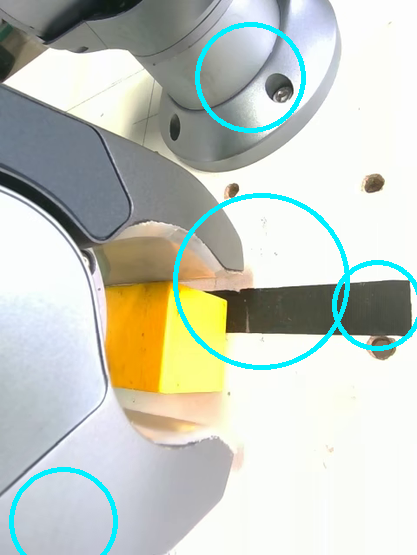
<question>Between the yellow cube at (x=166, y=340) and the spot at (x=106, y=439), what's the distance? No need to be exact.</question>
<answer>6 cm</answer>
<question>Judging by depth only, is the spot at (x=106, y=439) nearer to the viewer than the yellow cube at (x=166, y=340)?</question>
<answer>Yep</answer>
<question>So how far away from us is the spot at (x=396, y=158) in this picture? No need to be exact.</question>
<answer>13 cm</answer>
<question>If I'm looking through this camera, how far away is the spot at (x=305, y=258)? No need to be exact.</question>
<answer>14 cm</answer>
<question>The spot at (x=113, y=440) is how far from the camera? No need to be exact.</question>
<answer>6 cm</answer>
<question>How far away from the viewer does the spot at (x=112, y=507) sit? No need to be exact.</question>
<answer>6 cm</answer>
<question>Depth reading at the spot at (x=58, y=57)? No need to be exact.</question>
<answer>34 cm</answer>
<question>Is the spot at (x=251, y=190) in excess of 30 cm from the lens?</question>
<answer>Nope</answer>
